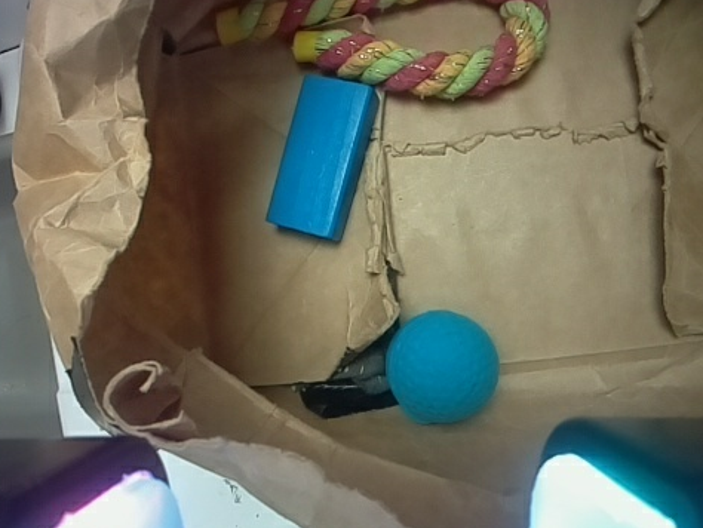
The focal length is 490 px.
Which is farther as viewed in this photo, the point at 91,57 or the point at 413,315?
the point at 413,315

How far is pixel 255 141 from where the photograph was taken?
0.22 metres

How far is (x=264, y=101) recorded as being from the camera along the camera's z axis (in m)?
0.22

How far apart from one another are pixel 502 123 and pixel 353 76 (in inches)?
2.49

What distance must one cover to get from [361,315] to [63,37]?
136mm

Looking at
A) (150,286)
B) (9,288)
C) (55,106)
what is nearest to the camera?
(55,106)

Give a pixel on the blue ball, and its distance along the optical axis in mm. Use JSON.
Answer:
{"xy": [442, 365], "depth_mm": 169}

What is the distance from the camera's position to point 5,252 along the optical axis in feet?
1.05

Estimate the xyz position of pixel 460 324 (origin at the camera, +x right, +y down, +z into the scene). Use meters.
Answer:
(0.040, 0.022, 0.178)

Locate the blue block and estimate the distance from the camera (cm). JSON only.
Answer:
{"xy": [324, 154], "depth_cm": 19.5}

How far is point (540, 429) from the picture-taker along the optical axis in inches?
7.29

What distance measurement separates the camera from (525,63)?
7.54 inches

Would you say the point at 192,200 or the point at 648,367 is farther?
the point at 192,200

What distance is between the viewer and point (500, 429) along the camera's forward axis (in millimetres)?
185

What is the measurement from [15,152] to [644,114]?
214 millimetres

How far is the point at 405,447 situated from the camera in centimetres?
18.8

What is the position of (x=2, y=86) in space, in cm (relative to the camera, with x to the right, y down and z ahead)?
(-19.5, -10.0, 26.0)

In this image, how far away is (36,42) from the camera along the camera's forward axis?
0.11 m

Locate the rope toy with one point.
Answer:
[395,21]

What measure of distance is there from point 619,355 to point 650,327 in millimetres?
16
